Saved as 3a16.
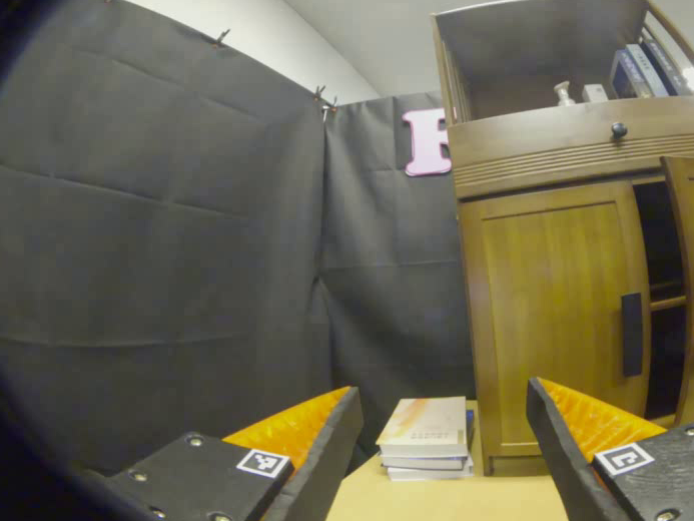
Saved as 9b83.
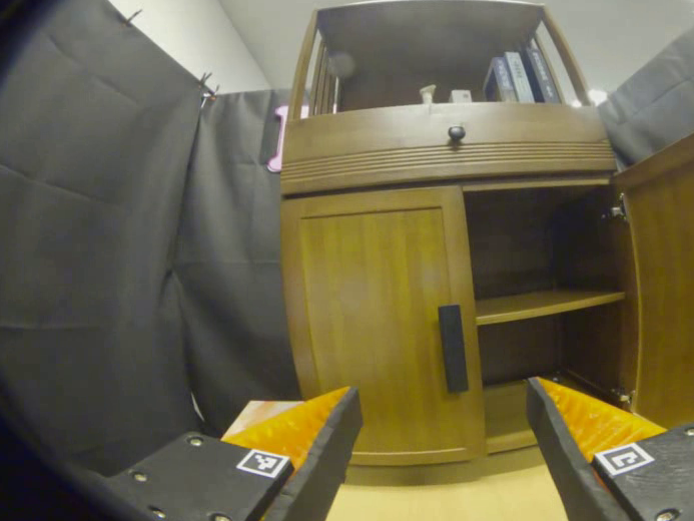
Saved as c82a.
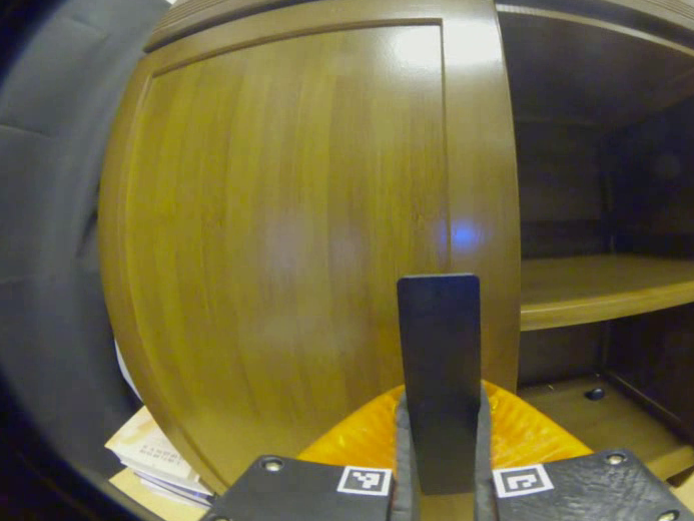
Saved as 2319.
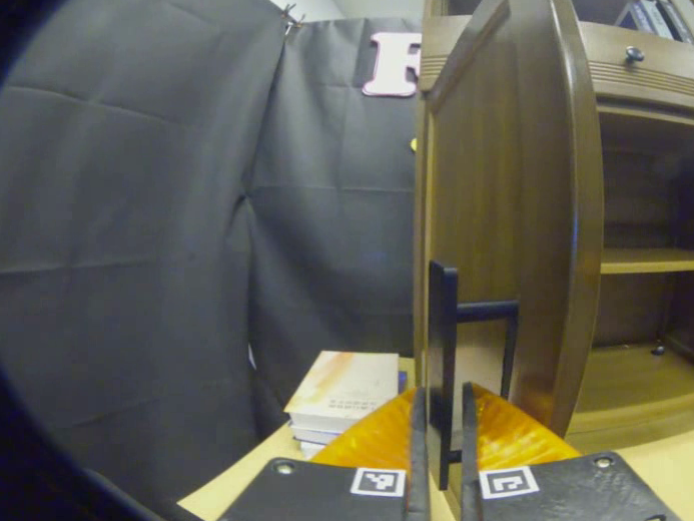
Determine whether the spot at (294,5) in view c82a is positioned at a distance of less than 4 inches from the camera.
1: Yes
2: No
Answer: 2: No
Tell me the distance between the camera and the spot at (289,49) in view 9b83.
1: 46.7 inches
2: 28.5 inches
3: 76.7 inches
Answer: 3: 76.7 inches
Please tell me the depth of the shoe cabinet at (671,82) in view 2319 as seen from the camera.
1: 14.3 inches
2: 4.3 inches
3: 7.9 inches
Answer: 3: 7.9 inches
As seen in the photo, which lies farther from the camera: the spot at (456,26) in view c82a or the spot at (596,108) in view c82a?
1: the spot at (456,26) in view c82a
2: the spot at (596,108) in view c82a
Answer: 2: the spot at (596,108) in view c82a
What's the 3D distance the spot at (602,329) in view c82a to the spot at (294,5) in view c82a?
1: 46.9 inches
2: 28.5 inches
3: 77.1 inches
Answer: 2: 28.5 inches
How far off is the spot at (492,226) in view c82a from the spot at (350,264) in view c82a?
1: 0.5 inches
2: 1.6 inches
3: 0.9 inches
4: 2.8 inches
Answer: 4: 2.8 inches
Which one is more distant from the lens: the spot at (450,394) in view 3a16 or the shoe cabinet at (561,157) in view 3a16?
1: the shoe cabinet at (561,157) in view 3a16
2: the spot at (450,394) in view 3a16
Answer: 2: the spot at (450,394) in view 3a16
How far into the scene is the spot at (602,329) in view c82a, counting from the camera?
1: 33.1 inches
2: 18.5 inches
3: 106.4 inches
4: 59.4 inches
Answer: 2: 18.5 inches
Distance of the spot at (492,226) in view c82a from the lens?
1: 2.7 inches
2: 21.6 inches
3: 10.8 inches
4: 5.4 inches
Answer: 4: 5.4 inches
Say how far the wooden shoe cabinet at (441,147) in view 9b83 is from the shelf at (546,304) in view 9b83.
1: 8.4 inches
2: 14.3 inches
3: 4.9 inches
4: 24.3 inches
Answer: 2: 14.3 inches
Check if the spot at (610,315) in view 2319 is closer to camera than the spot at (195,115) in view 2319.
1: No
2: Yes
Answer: 2: Yes
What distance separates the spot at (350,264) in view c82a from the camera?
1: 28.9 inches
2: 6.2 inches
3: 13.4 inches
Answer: 2: 6.2 inches
